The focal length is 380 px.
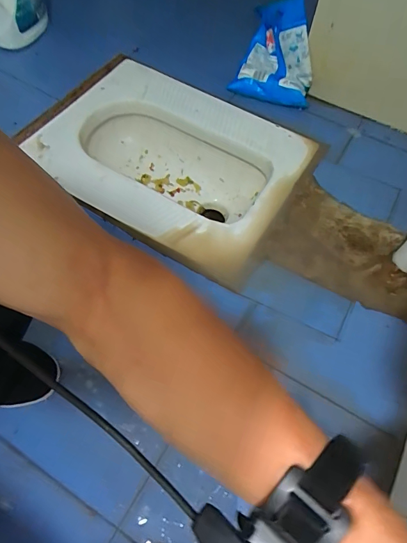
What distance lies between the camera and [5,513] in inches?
19.65

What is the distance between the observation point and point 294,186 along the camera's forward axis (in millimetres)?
814

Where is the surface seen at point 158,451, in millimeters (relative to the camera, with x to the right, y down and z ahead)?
(-64, 255, 544)

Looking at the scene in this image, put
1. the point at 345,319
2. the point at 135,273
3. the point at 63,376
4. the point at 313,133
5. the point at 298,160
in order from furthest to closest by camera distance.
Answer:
1. the point at 313,133
2. the point at 298,160
3. the point at 345,319
4. the point at 63,376
5. the point at 135,273

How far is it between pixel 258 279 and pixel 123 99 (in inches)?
23.79

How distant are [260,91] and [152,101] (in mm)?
268

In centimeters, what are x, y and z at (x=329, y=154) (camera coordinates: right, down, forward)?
(29.8, -27.7, 91.2)

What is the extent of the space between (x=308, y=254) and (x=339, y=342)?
0.580 ft

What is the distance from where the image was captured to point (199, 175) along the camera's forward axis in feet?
3.226

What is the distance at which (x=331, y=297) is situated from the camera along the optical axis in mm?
680

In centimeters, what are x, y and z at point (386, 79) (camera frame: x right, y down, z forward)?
(47.7, -50.0, 100.3)

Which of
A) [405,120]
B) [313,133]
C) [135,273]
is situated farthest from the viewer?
[405,120]

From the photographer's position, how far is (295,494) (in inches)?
7.45

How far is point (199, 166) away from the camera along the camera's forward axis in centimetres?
98.6

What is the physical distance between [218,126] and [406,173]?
1.442ft

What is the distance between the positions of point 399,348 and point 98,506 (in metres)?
0.518

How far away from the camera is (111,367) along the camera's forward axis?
0.248m

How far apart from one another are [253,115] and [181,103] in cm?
18.0

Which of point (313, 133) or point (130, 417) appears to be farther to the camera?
point (313, 133)

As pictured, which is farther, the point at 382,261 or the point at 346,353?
the point at 382,261

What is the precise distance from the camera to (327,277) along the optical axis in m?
0.704

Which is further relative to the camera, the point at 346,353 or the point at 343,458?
the point at 346,353

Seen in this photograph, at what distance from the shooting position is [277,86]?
93.2 cm
